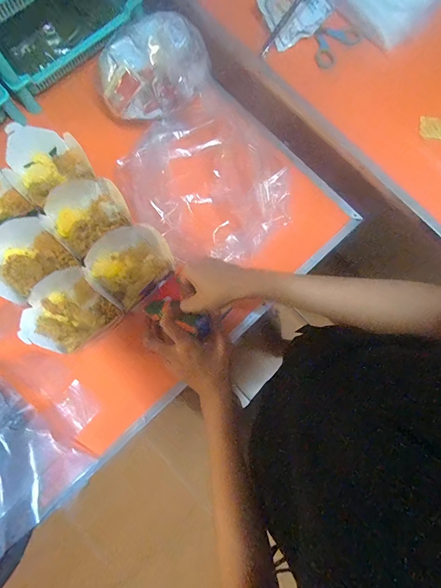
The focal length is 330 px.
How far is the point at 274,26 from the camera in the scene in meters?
0.556

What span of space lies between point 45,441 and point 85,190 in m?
0.404

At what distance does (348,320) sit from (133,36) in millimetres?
570

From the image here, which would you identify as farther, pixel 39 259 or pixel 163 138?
pixel 163 138

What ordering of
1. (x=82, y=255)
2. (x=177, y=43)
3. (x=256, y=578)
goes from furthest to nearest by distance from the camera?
1. (x=177, y=43)
2. (x=82, y=255)
3. (x=256, y=578)

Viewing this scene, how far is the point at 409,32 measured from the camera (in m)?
0.569

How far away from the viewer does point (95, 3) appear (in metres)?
0.586

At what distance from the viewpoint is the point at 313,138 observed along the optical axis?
0.583 m

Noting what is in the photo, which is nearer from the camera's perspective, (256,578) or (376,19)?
(256,578)

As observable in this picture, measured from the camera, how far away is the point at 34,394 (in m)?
0.536

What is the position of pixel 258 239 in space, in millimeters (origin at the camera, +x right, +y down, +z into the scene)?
(69, -98, 595)

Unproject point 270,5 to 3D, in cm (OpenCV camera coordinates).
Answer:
(8.3, -47.7, 54.8)

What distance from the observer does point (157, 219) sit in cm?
57.7

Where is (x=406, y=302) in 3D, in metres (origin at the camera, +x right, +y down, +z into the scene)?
(0.209, 0.010, 0.377)

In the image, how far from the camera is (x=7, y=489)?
1.348 ft

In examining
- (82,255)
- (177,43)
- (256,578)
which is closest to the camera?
(256,578)

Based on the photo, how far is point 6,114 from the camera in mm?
610

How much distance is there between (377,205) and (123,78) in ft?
1.562

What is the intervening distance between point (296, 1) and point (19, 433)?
0.787 metres

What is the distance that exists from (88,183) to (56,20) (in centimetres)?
31.7

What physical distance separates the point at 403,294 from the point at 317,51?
46.0 cm

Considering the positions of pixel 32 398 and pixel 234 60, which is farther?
pixel 234 60

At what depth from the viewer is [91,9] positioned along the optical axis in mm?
592
